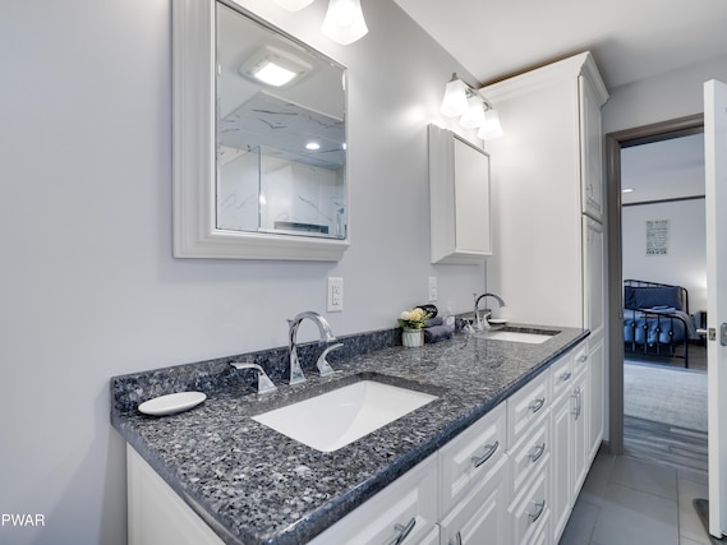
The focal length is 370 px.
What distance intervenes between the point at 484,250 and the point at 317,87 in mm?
1309

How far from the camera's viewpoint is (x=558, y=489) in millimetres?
1567

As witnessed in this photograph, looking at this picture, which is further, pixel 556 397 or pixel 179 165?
pixel 556 397

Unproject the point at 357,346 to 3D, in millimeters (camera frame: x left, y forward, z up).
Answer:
(24, 1415, -281)

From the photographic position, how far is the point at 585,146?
2154mm

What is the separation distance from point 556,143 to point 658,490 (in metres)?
2.01

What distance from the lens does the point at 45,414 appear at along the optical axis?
2.45ft

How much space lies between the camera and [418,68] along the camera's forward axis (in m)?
1.84

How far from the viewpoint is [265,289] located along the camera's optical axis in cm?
114

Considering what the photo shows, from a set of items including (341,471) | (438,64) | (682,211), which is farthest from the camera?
(682,211)

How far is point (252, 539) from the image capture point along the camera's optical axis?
0.45 meters

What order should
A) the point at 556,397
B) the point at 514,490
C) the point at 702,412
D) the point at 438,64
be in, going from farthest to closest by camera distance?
1. the point at 702,412
2. the point at 438,64
3. the point at 556,397
4. the point at 514,490

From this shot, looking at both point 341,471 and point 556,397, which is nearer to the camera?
point 341,471

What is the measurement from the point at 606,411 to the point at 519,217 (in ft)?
4.83

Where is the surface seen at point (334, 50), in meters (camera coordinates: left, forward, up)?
(0.11, 1.39, 0.83)

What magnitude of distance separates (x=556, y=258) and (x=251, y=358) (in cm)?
187

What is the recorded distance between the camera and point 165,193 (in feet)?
3.05

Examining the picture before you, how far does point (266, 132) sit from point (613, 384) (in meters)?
2.76

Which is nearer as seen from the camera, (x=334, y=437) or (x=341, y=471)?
(x=341, y=471)

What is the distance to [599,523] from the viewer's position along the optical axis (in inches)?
70.5

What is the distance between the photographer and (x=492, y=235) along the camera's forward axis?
2.39m

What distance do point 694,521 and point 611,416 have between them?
30.9 inches

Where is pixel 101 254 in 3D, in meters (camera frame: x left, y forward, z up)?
(0.58, 0.82, 0.04)
